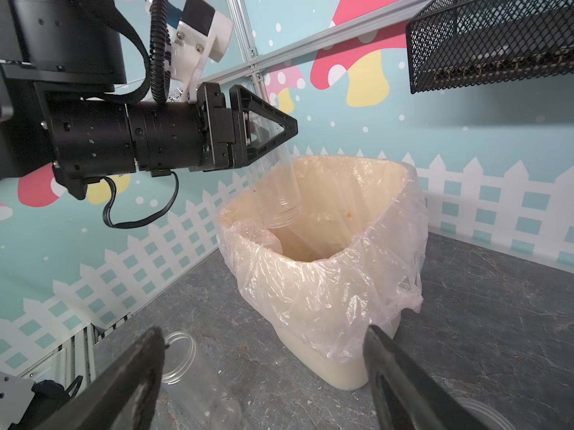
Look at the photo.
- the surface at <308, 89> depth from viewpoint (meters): 0.667
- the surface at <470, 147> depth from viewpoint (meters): 0.486
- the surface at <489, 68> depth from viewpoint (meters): 0.279
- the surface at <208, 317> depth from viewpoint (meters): 0.534
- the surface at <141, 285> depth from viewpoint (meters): 0.670
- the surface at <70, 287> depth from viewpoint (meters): 0.553
